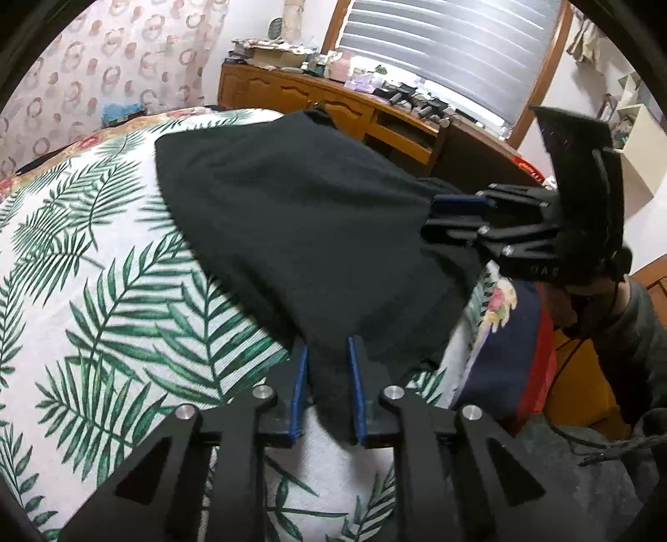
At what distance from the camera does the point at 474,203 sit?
19.3cm

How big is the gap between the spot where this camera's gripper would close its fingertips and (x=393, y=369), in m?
0.04

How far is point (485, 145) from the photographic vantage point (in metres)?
0.59

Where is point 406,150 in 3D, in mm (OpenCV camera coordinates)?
(359, -606, 1085)

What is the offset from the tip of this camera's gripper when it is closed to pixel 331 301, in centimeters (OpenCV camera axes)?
(0.0, -2.1, 1.1)

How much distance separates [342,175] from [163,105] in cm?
206.3

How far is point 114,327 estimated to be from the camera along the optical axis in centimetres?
10.8

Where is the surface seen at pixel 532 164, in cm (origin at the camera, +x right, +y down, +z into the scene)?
(113.1, -63.3, 100.5)

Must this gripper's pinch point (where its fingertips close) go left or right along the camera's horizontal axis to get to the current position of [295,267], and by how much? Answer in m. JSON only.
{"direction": "left", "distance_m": 0.021}

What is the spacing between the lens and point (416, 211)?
22.1 cm

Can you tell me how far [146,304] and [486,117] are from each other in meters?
1.69

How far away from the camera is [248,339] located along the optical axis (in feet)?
0.44

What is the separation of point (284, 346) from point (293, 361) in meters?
0.04

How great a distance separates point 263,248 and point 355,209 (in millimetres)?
87

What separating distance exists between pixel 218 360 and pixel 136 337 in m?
0.05

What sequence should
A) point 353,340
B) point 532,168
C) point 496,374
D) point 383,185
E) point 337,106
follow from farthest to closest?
1. point 337,106
2. point 532,168
3. point 496,374
4. point 383,185
5. point 353,340

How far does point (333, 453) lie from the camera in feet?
0.34

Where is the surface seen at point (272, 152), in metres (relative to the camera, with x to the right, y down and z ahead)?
(-0.056, -0.119, 0.219)

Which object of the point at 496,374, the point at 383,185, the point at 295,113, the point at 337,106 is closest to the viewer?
the point at 383,185

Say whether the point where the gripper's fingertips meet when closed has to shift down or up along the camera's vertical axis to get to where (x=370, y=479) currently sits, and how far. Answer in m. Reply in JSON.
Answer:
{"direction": "down", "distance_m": 0.067}

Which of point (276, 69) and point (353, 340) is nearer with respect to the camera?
point (353, 340)

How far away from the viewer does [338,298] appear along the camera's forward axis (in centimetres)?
14.4

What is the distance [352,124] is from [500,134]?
878mm

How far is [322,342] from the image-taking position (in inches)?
4.82

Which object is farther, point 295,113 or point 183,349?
point 295,113

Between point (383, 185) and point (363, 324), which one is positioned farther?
point (383, 185)

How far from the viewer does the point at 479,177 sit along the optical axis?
67.2cm
